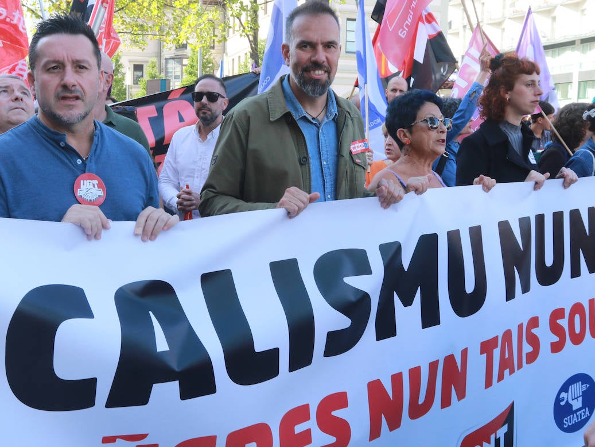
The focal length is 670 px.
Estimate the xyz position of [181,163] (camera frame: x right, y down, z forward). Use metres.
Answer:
(-0.93, -0.48, 5.33)

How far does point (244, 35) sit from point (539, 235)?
54.3ft

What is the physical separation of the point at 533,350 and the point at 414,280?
0.85 m

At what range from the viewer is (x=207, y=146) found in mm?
5245

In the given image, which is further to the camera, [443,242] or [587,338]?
[587,338]

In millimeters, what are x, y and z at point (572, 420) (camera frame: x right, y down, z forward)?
(1403, 1006, 3511)

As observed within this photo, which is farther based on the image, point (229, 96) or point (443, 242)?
point (229, 96)

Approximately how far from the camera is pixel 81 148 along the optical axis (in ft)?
8.22

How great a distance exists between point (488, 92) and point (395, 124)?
92 cm

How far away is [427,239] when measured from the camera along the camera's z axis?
2.95 metres

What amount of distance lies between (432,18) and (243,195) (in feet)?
17.0

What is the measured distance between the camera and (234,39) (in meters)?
54.1

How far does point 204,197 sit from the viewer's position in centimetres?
293

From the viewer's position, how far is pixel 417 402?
274 centimetres

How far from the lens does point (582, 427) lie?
3572 mm

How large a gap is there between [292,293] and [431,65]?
5.42 metres

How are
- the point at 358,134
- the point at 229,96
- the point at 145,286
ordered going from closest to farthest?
1. the point at 145,286
2. the point at 358,134
3. the point at 229,96

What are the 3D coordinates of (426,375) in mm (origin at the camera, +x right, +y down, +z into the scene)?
(529, 622, 2796)

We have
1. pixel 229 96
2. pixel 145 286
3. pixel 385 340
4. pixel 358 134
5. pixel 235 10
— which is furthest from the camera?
pixel 235 10

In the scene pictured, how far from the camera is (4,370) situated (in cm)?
194

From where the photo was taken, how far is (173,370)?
2168 mm

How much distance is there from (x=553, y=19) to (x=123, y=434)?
207 feet

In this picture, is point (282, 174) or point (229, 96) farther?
point (229, 96)
